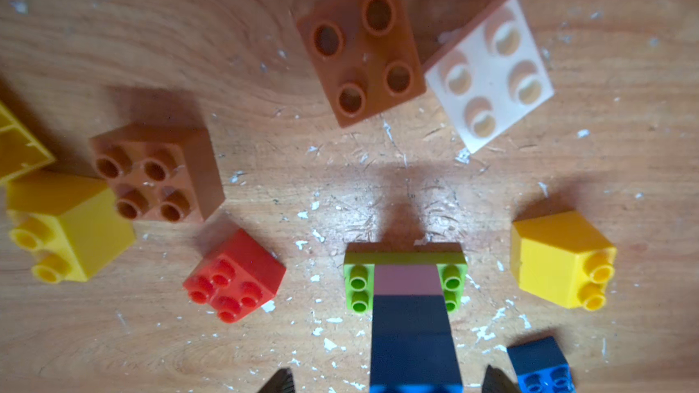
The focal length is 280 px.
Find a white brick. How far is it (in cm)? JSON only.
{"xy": [490, 72], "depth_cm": 8.8}
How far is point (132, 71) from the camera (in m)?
0.10
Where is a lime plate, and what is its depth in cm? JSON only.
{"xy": [358, 282], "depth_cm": 14.1}
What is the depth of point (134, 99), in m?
0.11
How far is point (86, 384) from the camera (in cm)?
20.7
